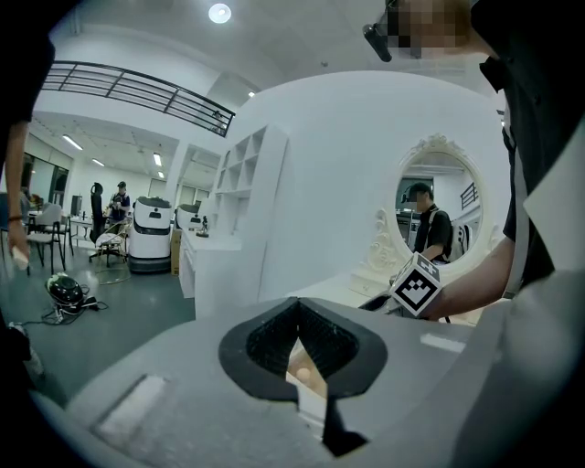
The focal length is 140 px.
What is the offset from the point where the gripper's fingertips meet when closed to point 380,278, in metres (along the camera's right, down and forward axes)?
(0.380, 0.166, 0.431)

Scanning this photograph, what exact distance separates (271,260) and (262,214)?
40.9 cm

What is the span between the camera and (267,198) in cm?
118.5

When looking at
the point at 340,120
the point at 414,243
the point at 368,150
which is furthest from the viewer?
the point at 340,120

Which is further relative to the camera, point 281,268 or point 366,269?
point 281,268

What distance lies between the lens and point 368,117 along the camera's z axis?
720 mm

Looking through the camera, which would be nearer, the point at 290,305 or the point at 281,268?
the point at 290,305

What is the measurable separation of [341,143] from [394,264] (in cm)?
84.3

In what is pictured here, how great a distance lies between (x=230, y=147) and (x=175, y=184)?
5.571 ft

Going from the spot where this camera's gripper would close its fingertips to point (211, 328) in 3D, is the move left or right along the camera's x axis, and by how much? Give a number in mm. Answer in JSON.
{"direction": "left", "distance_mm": 52}

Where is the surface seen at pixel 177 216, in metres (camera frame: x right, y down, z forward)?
(-1.927, -0.223, 1.879)

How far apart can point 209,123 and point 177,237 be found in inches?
112.60

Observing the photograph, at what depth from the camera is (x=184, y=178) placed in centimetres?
346.2

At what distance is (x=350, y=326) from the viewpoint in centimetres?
6.3

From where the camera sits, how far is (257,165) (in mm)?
1058

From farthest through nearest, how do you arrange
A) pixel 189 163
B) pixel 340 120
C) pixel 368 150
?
pixel 189 163 > pixel 340 120 > pixel 368 150

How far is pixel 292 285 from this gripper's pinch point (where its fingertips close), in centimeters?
98.2

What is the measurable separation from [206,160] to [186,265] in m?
3.290

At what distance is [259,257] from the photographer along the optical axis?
3.970 ft

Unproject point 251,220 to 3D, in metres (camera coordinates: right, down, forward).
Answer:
(-0.348, -0.073, 1.101)

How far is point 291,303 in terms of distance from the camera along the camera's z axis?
3.78 inches

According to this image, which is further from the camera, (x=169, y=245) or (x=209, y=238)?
(x=169, y=245)

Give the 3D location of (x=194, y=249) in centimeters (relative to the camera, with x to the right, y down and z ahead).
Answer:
(-68.3, 13.3, 81.7)

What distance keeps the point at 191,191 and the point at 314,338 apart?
17.400ft

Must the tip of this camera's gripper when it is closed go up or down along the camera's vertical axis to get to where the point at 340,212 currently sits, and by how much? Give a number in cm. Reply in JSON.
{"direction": "up", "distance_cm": 16.0}

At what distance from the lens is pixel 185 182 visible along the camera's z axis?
354.8 cm

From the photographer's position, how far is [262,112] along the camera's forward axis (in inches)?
69.35
